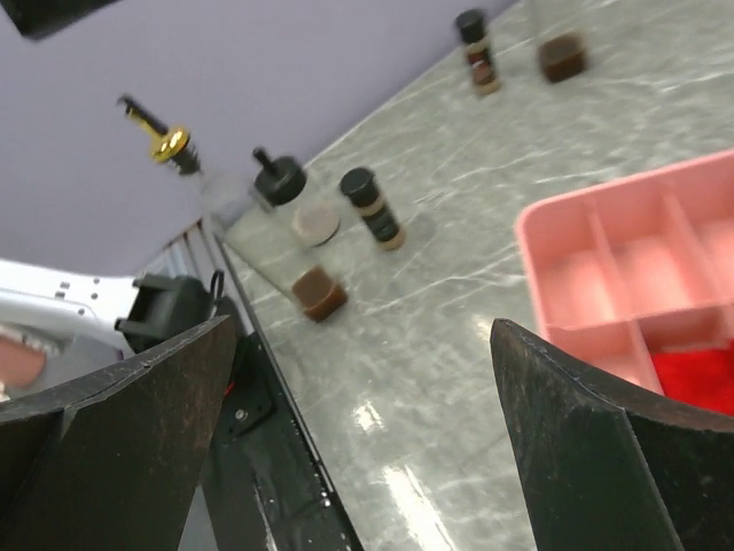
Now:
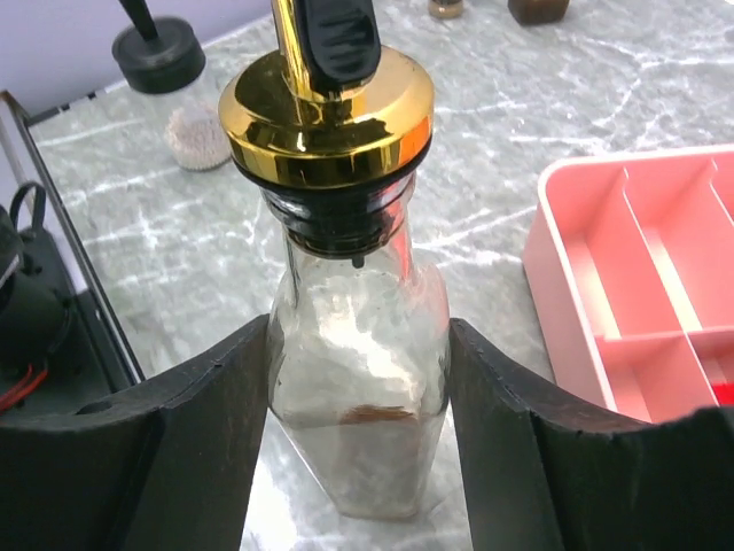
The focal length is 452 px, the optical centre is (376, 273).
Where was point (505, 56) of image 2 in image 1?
[534, 114]
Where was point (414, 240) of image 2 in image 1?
[457, 274]
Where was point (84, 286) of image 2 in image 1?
[252, 330]
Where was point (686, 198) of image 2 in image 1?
[663, 209]
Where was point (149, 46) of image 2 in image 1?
[274, 177]
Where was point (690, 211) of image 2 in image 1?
[668, 220]
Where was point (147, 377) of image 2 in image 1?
[288, 384]
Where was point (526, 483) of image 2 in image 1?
on the gripper
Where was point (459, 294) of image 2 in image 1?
[490, 309]
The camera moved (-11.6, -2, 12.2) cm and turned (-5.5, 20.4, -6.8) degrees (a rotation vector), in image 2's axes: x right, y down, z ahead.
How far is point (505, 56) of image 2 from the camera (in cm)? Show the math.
In image 1: (534, 114)
Lens distortion: small
Corrected for the turn = (534, 114) rotated by (5.5, -20.4, 6.8) degrees = (389, 85)
Disparity in x = 389 − 505 = -116 px
Pixels from centre = 389 − 376 = 13 px
Depth = (focal length × move right − pixels from centre × move ahead) / disparity = (452 × (-11.6) − 13 × 12.2) / (-116) = (-5243.2 − 158.6) / (-116) = -5401.8 / (-116) = 46.6 cm
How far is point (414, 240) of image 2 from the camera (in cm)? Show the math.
In image 1: (457, 274)
Lens distortion: small
Corrected for the turn = (457, 274) rotated by (5.5, -20.4, 6.8) degrees = (297, 230)
Disparity in x = 297 − 414 = -117 px
Pixels from centre = 297 − 376 = -79 px
Depth = (focal length × move right − pixels from centre × move ahead) / disparity = (452 × (-11.6) − (-79) × 12.2) / (-117) = (-5243.2 − (-963.8)) / (-117) = -4279.4 / (-117) = 36.6 cm
